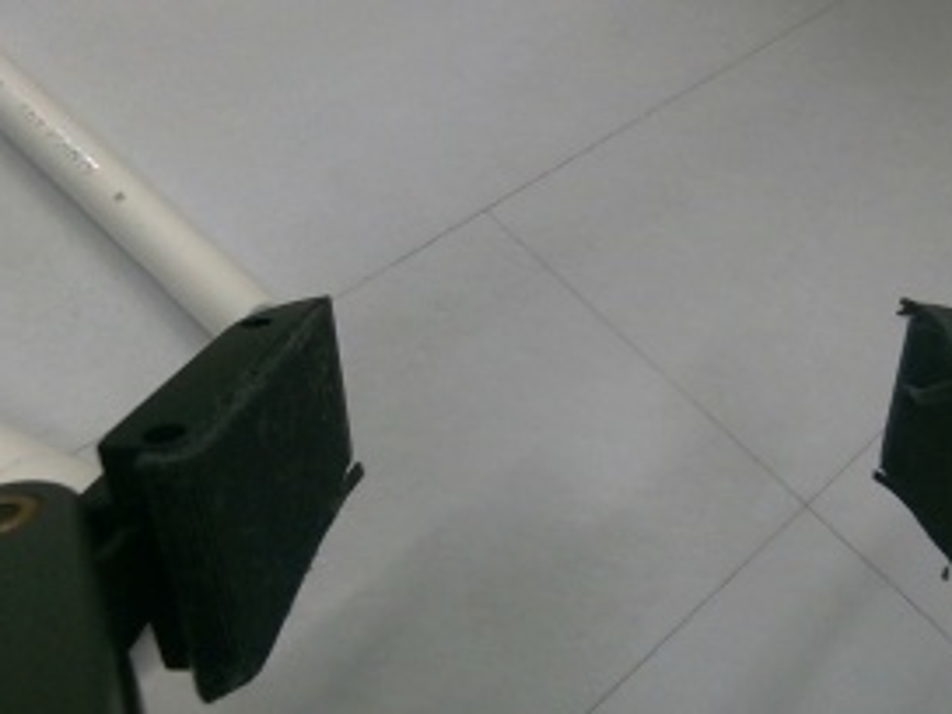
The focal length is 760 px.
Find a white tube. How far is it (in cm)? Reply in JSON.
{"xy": [176, 253], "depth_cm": 14.4}
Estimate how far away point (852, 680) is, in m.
0.122
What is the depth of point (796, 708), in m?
0.120
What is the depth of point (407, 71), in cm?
19.0
